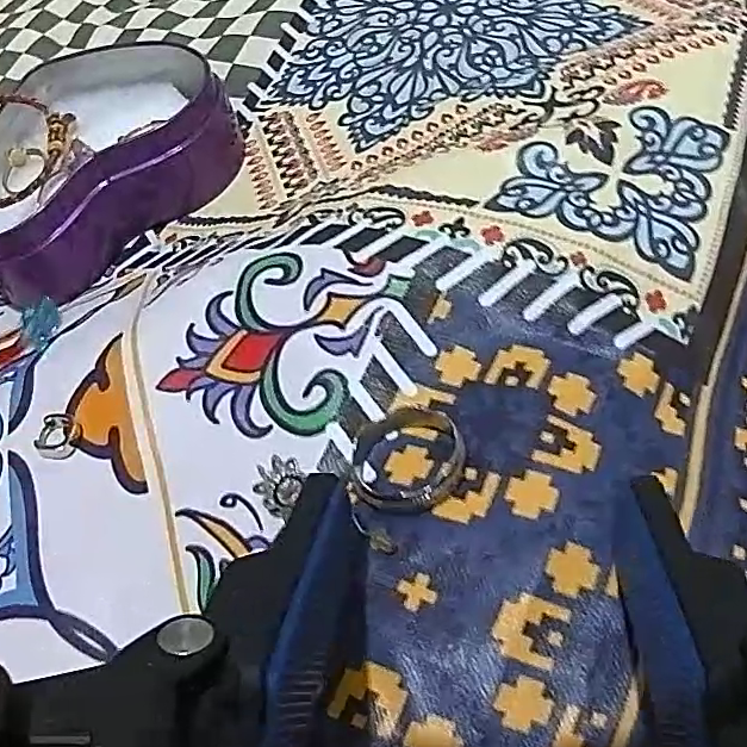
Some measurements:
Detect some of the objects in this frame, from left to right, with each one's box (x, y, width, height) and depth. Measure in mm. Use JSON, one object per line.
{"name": "small silver ring", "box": [33, 413, 43, 47], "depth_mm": 143}
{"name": "small silver ring", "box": [349, 406, 117, 107], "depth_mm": 134}

